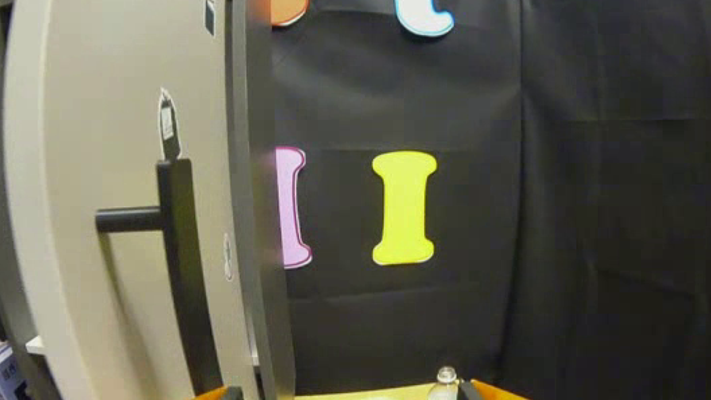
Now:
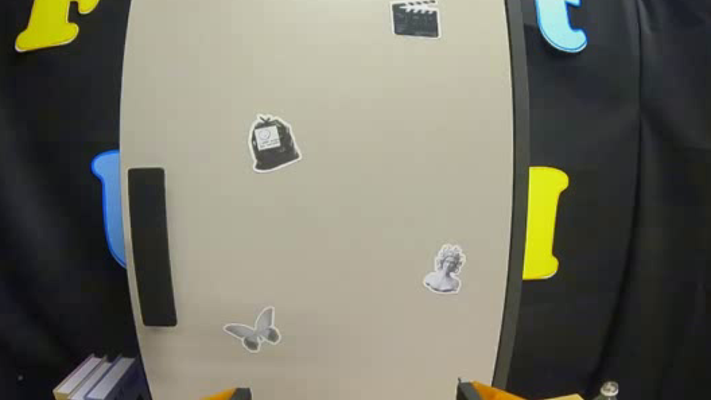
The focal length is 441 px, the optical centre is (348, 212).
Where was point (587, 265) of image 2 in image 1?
[470, 248]
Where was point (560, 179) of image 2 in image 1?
[427, 163]
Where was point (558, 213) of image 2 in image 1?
[427, 197]
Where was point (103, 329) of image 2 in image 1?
hidden
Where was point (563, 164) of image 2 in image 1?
[430, 148]
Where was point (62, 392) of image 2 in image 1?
out of view
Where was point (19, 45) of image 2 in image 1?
out of view
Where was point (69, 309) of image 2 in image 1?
out of view
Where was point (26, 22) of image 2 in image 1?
out of view
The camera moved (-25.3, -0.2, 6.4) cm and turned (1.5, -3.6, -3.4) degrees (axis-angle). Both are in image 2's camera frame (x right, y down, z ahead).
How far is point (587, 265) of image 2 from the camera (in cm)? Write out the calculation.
In image 1: (470, 248)
Lens distortion: too large to triangulate
Estimated depth ≈ 103.2 cm
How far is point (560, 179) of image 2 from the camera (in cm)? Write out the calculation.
In image 1: (427, 163)
Lens distortion: too large to triangulate
Estimated depth ≈ 99.2 cm
